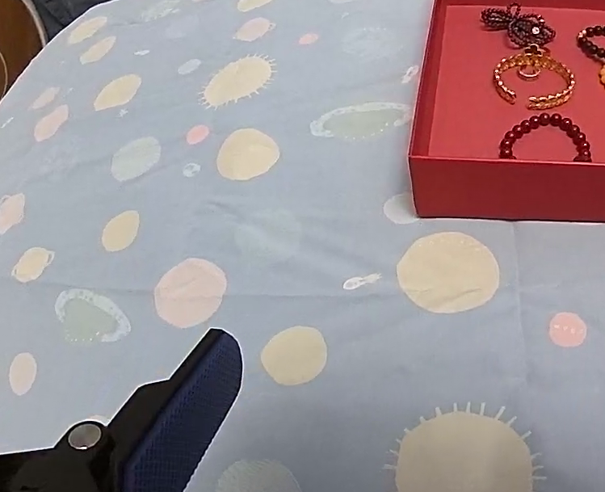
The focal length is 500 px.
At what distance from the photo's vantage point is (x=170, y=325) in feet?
0.936

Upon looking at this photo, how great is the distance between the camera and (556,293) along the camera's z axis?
0.229m

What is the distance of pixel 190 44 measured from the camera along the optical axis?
45.9cm

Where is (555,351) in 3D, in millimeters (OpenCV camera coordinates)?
(118, 54, 214)

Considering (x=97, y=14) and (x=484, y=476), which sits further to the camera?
(x=97, y=14)

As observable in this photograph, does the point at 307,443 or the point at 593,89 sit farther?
the point at 593,89

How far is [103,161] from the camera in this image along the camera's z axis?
388 millimetres

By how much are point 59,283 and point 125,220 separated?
2.70 inches

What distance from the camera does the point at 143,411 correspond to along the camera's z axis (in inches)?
3.48

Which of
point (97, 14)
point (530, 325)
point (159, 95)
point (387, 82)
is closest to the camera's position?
point (530, 325)

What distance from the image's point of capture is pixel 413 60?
1.180 feet

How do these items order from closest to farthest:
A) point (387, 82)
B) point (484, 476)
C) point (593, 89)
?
point (484, 476)
point (593, 89)
point (387, 82)

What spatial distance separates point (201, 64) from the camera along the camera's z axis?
432 mm

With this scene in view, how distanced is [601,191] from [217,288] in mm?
220

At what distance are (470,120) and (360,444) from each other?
215 millimetres

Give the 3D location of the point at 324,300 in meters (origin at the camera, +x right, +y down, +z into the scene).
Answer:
(0.011, 0.029, 0.267)

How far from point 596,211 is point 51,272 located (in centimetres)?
36.3

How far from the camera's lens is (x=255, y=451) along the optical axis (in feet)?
0.762

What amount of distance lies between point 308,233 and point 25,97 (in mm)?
432

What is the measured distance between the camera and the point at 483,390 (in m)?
0.216

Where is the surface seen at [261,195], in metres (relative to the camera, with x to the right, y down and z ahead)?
(-0.027, -0.031, 0.320)

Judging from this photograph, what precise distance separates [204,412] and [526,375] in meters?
0.169

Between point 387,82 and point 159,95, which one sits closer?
point 387,82
